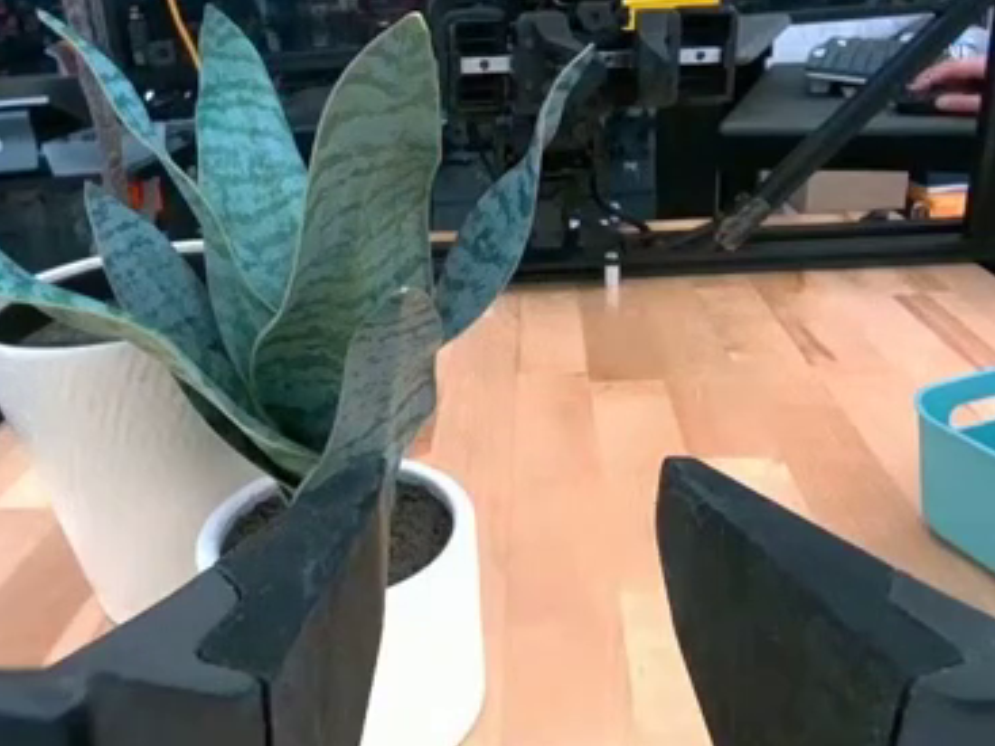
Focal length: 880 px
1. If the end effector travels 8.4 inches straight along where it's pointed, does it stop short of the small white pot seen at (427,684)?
no
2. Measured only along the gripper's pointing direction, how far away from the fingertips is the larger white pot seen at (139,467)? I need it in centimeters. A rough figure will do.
~19 centimeters
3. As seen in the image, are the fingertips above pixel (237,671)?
yes
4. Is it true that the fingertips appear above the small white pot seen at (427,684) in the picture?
yes
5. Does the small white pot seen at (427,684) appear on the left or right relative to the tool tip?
left
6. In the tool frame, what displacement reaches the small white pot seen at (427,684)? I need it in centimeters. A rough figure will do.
left 1 centimeter, down 14 centimeters, forward 13 centimeters
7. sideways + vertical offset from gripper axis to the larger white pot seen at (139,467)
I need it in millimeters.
left 120 millimeters, down 98 millimeters
